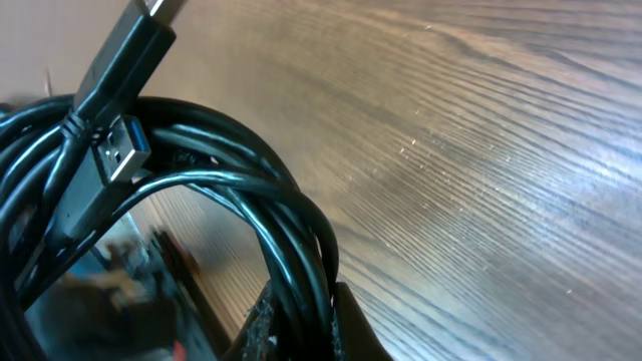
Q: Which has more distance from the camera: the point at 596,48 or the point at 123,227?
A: The point at 123,227.
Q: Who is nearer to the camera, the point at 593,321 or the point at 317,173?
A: The point at 593,321.
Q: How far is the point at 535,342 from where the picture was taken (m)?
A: About 0.183 metres.
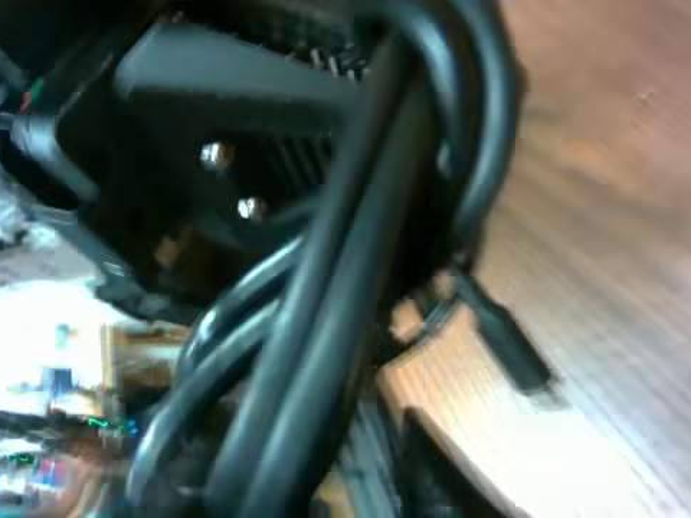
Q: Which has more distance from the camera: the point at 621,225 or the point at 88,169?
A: The point at 621,225.
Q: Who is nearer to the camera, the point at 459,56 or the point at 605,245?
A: The point at 459,56.
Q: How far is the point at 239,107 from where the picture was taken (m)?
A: About 0.092 metres.
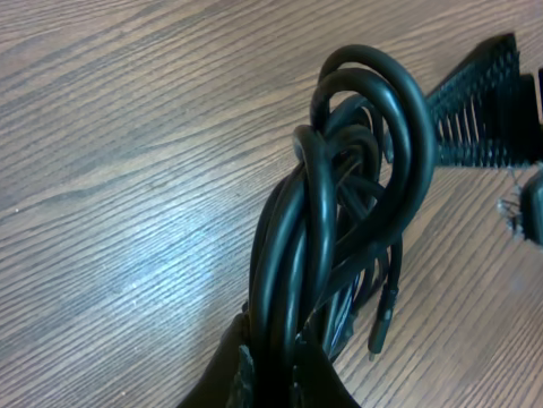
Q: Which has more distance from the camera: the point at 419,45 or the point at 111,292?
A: The point at 419,45.
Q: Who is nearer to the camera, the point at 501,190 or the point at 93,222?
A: The point at 93,222.
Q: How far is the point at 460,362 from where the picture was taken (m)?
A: About 0.276 metres.
